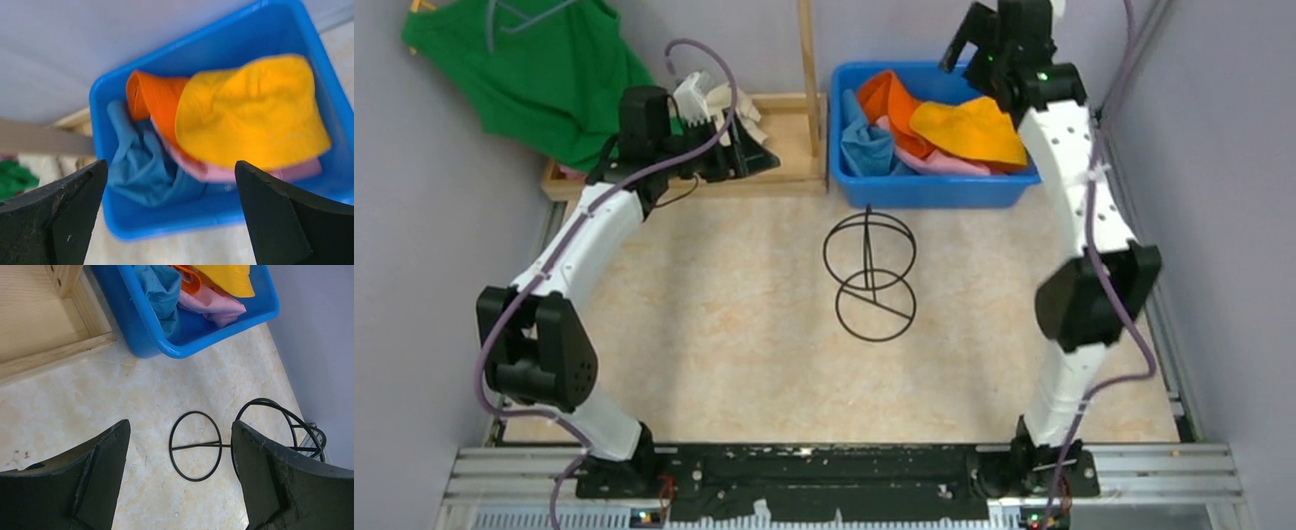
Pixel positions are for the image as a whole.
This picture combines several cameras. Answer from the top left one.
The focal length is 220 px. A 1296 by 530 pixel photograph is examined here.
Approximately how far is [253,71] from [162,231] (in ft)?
0.908

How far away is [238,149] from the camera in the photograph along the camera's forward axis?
0.311m

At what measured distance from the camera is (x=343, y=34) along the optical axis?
38.3cm

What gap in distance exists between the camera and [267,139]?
30.0cm

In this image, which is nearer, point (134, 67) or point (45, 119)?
point (134, 67)

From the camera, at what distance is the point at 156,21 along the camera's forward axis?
1.107 feet

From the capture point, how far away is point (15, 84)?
1.358 feet

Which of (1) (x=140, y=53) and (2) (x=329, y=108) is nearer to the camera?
(2) (x=329, y=108)

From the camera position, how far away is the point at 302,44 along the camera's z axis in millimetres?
302

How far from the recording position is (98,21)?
0.316 metres

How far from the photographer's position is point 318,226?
66 mm

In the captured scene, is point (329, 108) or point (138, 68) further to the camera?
point (138, 68)

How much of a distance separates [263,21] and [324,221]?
35.5 centimetres

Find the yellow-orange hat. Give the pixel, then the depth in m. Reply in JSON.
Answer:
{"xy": [251, 113], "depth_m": 0.309}

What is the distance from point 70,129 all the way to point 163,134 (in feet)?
1.029

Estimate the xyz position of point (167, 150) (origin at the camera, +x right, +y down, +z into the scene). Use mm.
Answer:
(-18, 32, 412)

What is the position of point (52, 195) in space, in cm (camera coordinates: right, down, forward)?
(-4.9, 2.4, 8.5)

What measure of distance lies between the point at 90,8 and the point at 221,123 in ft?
0.796
